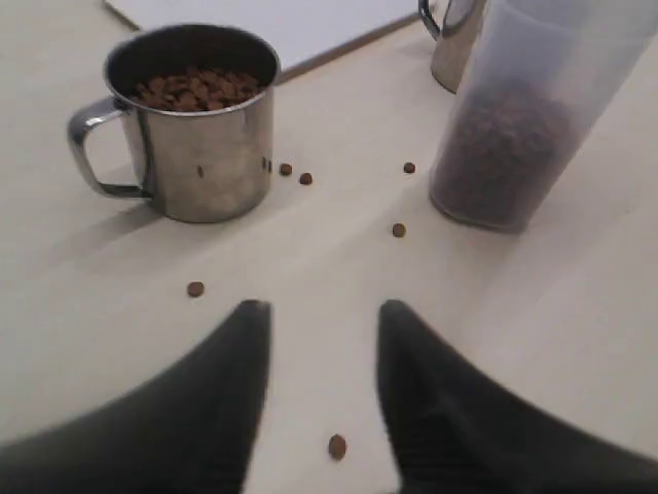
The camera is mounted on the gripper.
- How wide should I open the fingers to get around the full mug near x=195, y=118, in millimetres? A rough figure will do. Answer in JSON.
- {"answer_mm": 92}
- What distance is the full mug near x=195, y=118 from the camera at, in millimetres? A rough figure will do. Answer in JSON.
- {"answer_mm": 224}
